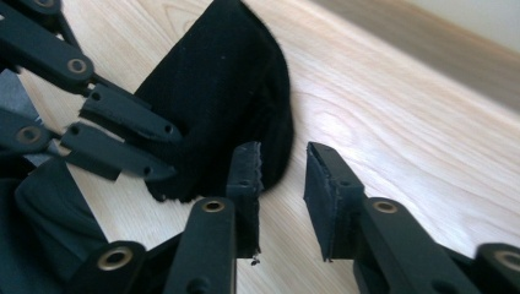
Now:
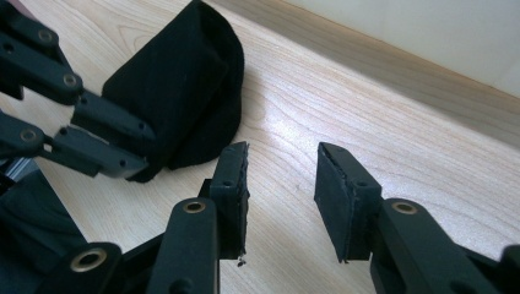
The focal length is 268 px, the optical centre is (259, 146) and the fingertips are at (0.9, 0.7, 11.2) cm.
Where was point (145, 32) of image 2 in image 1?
[197, 16]
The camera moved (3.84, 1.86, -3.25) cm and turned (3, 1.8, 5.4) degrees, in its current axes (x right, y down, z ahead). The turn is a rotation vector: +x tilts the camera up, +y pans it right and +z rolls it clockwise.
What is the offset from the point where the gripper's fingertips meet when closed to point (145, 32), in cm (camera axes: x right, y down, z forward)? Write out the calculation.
In image 1: (197, 16)
Lens distortion: small
Without the rotation = (197, 16) rotated by (-3, -1.8, -5.4) degrees = (178, 39)
Parallax in x = 178 − 145 = 33 px
Pixels from centre = 178 − 259 = -81 px
Depth = (focal length × move right − pixels from centre × move ahead) / parallax = (268 × 3.84 − (-81) × (-3.25)) / 33 = (1029.12 − 263.25) / 33 = 765.87 / 33 = 23.2 cm
Right of the camera ≈ -10.0 cm
Down from the camera ≈ -10.0 cm
From the fingertips = (right, down, depth) − fingertips = (-10.0, -10.0, 23.2) − (0.9, 0.7, 11.2) = (-10.9, -10.7, 12.0) cm
Between the fingers? no
